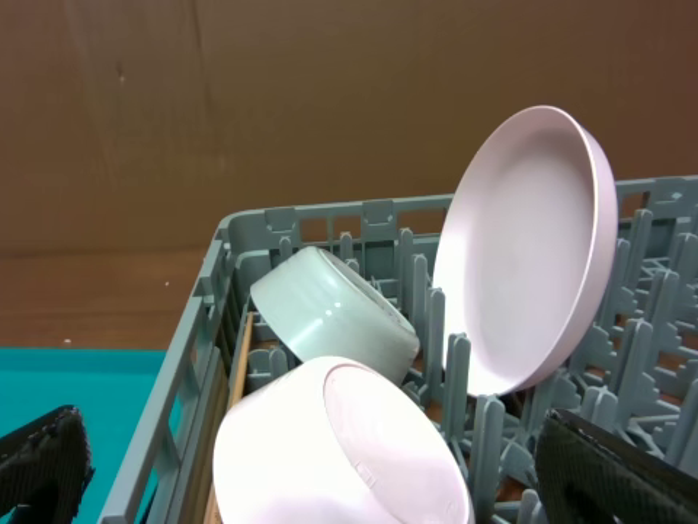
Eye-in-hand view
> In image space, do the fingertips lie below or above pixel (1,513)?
Above.
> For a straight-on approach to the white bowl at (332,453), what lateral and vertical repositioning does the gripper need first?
Right by 0.007 metres; down by 0.055 metres.
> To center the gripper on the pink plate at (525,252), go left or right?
Right.
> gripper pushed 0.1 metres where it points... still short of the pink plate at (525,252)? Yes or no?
Yes.
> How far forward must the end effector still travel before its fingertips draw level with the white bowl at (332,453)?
0.047 metres.
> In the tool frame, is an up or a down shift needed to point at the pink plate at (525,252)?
Down.
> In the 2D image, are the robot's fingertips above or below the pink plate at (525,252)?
Below.
